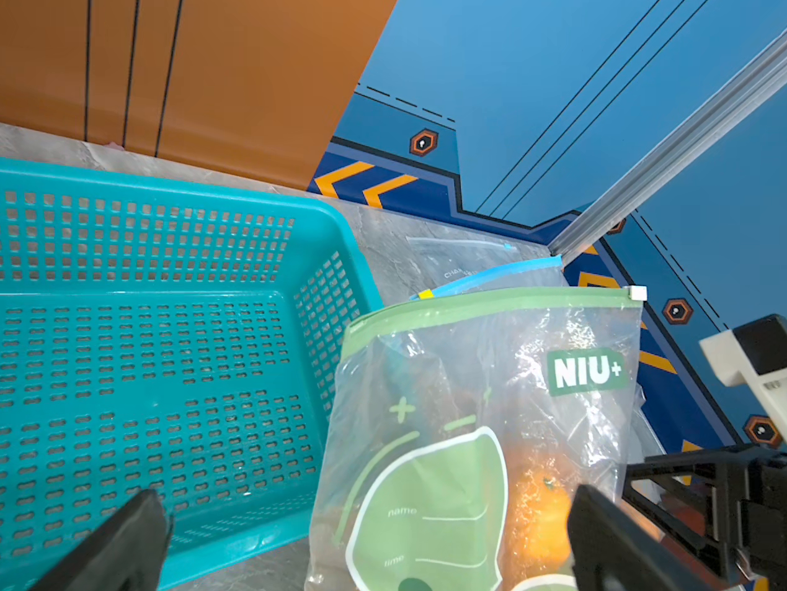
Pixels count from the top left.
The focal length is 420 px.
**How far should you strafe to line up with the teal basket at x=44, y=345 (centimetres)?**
left: 25.2 cm

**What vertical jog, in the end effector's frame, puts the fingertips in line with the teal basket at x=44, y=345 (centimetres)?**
down: 10.5 cm

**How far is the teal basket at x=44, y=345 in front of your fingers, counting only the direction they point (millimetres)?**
approximately 202 mm

